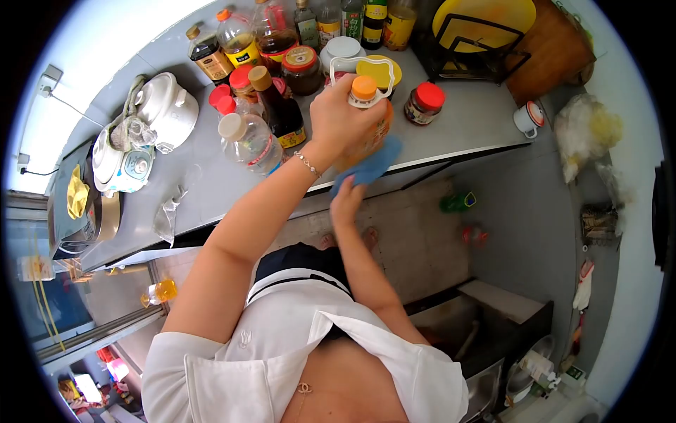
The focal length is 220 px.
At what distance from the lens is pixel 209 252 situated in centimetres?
22.8

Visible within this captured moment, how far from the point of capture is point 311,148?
0.848 feet

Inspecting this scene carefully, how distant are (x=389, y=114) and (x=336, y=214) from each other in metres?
0.214

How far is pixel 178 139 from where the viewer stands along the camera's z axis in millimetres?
497

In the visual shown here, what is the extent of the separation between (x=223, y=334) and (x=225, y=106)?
0.359 metres

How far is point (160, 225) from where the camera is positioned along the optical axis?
52.2 cm

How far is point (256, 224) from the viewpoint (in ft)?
0.845

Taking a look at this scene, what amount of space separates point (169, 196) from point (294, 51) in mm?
559

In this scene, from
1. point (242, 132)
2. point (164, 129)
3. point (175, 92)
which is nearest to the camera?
point (242, 132)

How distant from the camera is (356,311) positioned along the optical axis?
10.07 inches

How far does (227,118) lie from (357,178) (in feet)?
0.830

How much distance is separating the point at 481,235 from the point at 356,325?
1.114 meters

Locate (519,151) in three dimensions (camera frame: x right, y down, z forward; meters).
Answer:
(0.758, -0.271, 0.653)

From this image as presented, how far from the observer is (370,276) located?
386 mm

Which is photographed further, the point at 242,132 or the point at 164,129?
the point at 164,129

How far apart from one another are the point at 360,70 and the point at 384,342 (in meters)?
0.497

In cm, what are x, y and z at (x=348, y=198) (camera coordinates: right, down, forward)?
(1.7, -3.4, 41.3)

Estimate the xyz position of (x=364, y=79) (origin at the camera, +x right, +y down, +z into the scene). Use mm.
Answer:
(30, -162, 221)

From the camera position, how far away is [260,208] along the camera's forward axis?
0.254m

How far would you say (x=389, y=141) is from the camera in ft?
1.408

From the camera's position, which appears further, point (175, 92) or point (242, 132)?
point (175, 92)

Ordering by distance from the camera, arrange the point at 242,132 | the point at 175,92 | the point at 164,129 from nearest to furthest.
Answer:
the point at 242,132 → the point at 175,92 → the point at 164,129
